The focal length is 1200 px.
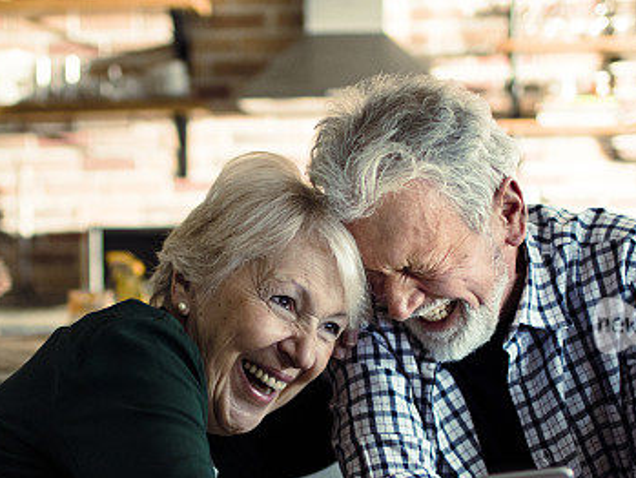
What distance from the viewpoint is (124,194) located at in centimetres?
458

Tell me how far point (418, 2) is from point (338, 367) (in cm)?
303

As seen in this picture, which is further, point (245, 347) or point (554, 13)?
point (554, 13)

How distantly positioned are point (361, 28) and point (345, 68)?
0.77 feet

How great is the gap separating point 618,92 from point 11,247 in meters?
2.33

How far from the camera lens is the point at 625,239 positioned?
175 centimetres

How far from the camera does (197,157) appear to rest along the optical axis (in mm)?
4574

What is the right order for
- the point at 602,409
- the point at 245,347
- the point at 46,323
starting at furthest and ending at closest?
1. the point at 46,323
2. the point at 602,409
3. the point at 245,347

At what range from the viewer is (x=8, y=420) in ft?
4.10

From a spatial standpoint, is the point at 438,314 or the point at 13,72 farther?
the point at 13,72

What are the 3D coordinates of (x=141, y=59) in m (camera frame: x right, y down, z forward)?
(-0.68, -0.68, 4.62)

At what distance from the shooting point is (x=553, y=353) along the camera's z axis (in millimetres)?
1738

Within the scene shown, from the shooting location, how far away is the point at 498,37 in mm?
4523

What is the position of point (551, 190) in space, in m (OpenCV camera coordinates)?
(0.85, -0.17, 4.43)

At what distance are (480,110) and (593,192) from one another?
2.86 metres

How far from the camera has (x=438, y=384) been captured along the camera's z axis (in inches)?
68.3

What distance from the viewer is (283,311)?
145 centimetres

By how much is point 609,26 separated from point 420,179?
117 inches

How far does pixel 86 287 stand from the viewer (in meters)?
4.38

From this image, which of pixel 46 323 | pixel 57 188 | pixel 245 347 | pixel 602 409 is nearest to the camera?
pixel 245 347

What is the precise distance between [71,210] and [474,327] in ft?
10.3

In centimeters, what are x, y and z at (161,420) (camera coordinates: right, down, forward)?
(-15, 18, 115)

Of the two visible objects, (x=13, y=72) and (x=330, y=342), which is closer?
(x=330, y=342)
